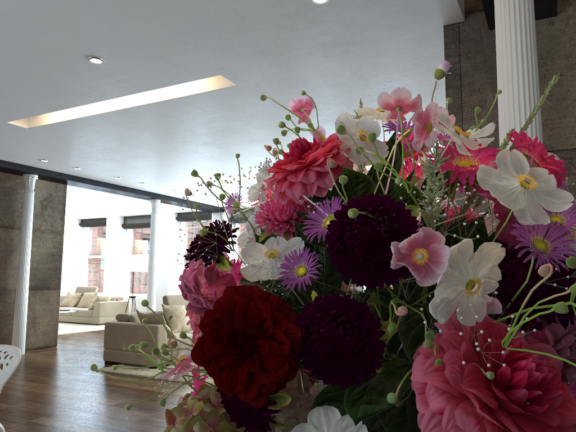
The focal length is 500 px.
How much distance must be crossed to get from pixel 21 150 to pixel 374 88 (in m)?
5.16

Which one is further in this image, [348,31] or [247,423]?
[348,31]

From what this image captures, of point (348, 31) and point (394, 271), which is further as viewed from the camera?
point (348, 31)

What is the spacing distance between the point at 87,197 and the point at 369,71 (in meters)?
8.71

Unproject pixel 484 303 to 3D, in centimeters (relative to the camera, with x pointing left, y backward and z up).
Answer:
(-15, -37, -7)

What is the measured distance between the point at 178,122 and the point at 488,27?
3.55m

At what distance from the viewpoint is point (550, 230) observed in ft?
1.24

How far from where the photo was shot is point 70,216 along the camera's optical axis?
15.0m

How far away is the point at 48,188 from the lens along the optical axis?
8815mm

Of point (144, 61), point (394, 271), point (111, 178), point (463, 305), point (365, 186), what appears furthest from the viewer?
point (111, 178)

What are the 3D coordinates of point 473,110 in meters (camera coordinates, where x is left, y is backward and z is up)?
(-1.23, -3.31, 0.70)

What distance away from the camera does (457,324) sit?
0.39 m

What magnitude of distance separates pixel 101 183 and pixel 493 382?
31.8 ft

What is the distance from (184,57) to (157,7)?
76cm

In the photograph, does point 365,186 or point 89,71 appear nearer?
point 365,186

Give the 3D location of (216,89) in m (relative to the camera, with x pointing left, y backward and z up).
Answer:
(0.67, -4.70, 1.19)

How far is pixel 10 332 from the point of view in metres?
8.07

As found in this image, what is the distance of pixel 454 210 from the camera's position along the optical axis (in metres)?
0.66

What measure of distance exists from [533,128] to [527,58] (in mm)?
296

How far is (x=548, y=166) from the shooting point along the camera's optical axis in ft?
1.66

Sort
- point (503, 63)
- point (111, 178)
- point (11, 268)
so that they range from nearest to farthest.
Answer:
point (503, 63) < point (11, 268) < point (111, 178)

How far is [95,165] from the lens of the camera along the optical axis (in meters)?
7.97

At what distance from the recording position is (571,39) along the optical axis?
3.09 m
